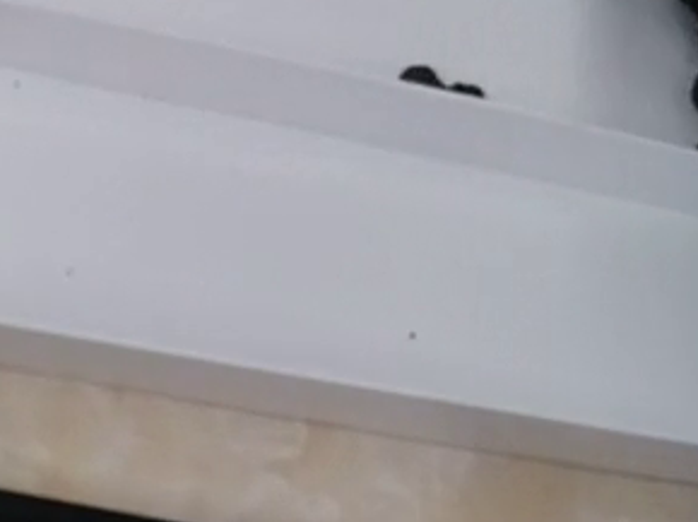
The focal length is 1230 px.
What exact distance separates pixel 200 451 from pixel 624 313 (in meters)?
0.12

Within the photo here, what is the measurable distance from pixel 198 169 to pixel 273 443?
2.86 inches

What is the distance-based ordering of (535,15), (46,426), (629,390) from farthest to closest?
1. (535,15)
2. (629,390)
3. (46,426)

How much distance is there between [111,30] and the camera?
290 mm

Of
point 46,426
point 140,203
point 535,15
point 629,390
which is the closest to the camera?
point 46,426

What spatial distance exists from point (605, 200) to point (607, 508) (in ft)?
0.28

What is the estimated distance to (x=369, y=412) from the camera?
28.6 cm

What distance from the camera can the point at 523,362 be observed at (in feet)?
1.05

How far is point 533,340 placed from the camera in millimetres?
324

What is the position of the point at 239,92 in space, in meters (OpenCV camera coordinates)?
(-0.028, -0.043, 0.311)

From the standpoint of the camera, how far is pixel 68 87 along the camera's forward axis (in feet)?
1.01

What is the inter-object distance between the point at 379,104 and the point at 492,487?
0.10 meters

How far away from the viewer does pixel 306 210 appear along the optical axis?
1.041 feet

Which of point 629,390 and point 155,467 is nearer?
point 155,467

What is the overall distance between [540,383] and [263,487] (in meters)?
0.08

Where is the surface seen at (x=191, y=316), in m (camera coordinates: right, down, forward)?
(-0.038, 0.014, 0.298)

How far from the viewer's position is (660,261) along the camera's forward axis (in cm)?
34.6

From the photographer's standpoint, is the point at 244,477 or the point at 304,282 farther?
the point at 304,282

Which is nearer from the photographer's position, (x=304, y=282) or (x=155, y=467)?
(x=155, y=467)

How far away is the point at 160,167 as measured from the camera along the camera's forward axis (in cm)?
30.9

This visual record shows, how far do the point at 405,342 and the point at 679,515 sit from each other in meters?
0.09

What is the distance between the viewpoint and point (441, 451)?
307 mm

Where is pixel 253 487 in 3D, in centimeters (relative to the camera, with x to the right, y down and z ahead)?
(-2.2, 5.4, 28.9)
